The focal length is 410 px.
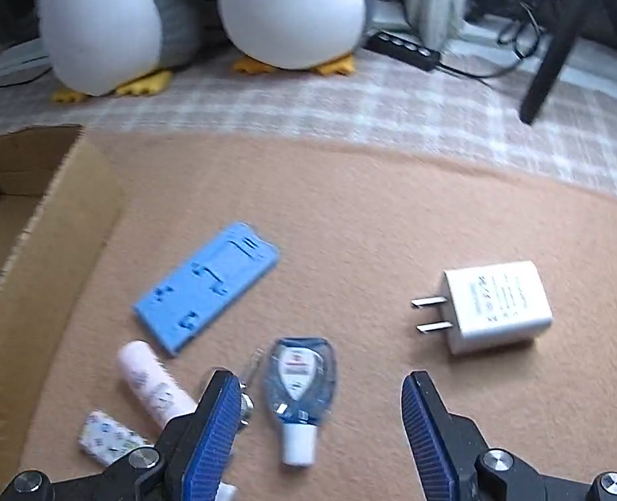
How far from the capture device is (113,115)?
0.323m

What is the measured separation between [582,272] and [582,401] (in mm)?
74

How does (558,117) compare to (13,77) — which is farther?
(13,77)

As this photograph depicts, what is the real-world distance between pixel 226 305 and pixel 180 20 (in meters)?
0.259

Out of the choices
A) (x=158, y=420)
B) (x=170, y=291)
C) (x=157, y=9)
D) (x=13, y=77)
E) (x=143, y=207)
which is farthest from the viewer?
(x=13, y=77)

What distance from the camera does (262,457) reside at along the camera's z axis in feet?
0.523

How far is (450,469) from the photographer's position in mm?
72

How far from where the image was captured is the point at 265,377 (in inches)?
6.59

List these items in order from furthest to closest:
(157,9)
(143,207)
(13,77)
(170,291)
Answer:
(13,77), (157,9), (143,207), (170,291)

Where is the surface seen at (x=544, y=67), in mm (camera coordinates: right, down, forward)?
(165, -133, 234)

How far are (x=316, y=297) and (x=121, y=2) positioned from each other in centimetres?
28.5

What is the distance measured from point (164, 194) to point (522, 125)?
0.255 meters

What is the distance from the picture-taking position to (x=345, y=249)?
0.702 ft

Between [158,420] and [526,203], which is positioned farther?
[526,203]

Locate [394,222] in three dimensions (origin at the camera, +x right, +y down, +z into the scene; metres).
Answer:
(0.047, -0.016, 0.220)

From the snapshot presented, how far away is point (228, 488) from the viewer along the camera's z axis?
14.7 cm

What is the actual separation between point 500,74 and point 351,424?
29.7 centimetres

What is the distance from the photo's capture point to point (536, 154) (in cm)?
24.4

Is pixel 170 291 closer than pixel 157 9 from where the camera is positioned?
Yes

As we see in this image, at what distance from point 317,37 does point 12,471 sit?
0.345 metres

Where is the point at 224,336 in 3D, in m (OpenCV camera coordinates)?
(-0.041, 0.042, 0.193)

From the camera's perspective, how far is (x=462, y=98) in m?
0.281

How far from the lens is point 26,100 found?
0.388 metres
